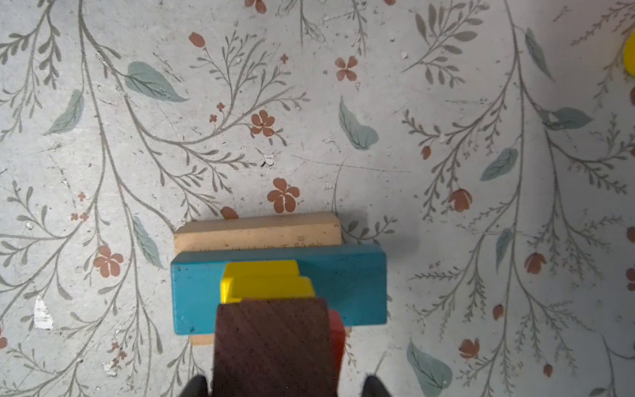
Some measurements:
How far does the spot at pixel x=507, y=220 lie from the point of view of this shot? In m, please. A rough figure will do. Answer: 0.22 m
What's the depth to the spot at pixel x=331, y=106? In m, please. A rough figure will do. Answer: 0.20 m
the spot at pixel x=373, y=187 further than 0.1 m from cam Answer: yes
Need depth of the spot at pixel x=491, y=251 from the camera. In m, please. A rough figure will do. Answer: 0.22 m
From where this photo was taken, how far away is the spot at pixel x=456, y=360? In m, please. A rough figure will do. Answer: 0.23 m
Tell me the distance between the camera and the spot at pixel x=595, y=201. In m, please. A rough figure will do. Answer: 0.22 m
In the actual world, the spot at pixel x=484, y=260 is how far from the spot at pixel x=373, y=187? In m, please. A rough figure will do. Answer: 0.07 m
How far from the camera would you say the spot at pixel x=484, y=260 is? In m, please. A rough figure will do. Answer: 0.22 m
